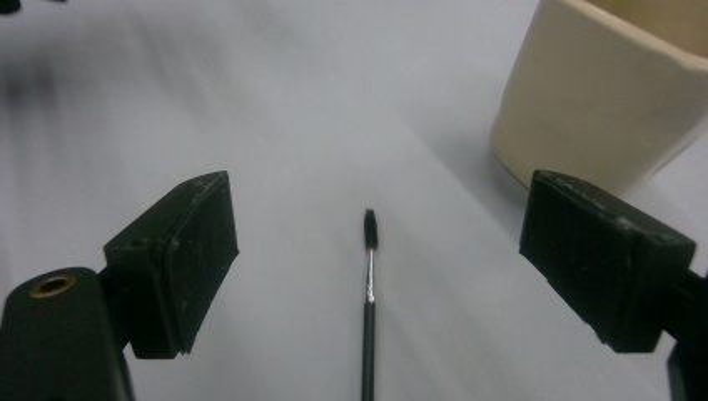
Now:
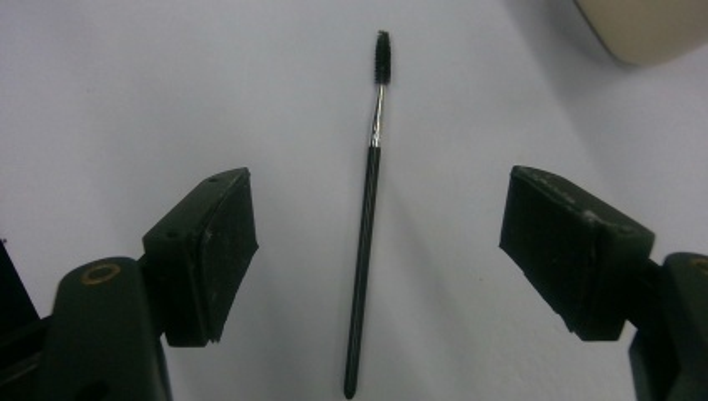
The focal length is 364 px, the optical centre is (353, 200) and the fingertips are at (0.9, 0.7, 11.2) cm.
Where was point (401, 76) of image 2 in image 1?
[387, 242]
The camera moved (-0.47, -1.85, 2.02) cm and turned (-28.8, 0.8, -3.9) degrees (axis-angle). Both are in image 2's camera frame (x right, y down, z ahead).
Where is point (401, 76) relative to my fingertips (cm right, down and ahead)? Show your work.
In image 1: (387, 242)
Lens distortion: small
With the camera's turn undone = (387, 242) rotated by (28.8, -0.8, 3.9) degrees = (388, 54)
Shift in y = 54 − 76 = -22 px
Pixels from centre = 54 − 200 = -146 px
Depth = (focal length × move down − pixels from centre × move ahead) / shift = (364 × (-1.85) − (-146) × 2.02) / (-22) = (-673.4 − (-294.92)) / (-22) = -378.48 / (-22) = 17.2 cm
Right of the camera = (x − centre x) × depth / focal length = (401 − 353) × 17.2 / 364 = 2.3 cm
Down from the camera = (y − centre y) × depth / focal length = (76 − 200) × 17.2 / 364 = -5.9 cm
From the fingertips = (right, down, depth) − fingertips = (2.3, -5.9, 17.2) − (0.9, 0.7, 11.2) = (1.4, -6.6, 6.0) cm
Between the fingers? no
